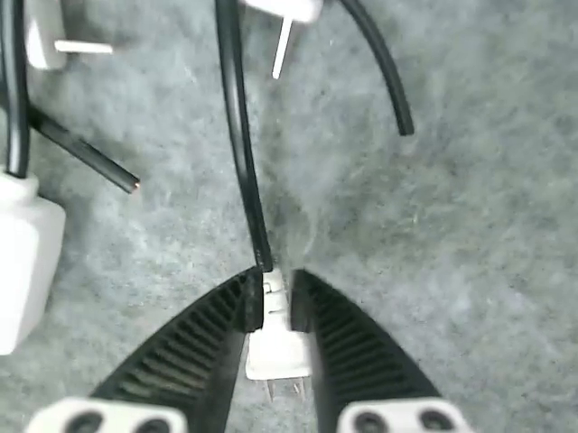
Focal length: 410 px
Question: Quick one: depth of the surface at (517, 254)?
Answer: Roughly 5.1 inches from the viewpoint.

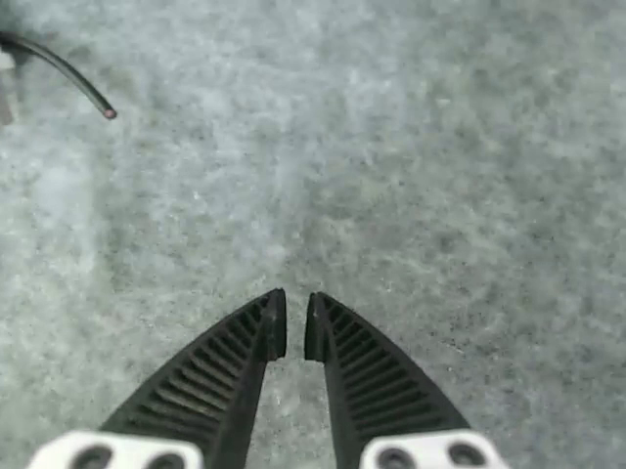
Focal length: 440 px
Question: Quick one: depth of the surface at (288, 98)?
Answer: Roughly 5.2 inches from the viewpoint.

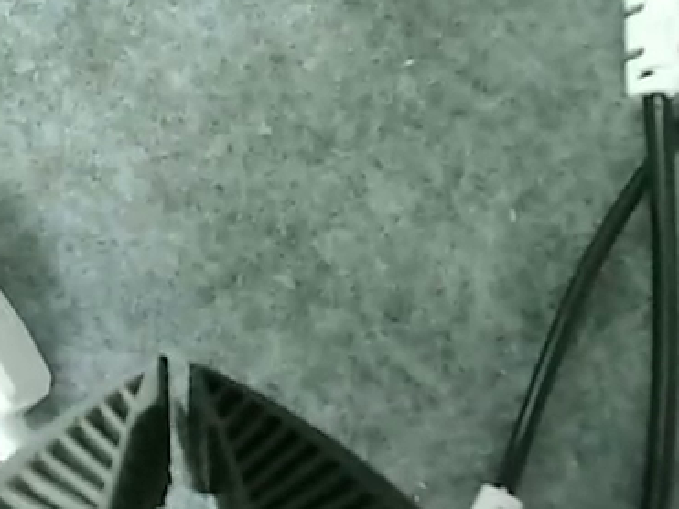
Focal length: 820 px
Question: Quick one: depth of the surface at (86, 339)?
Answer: Roughly 6.1 inches from the viewpoint.

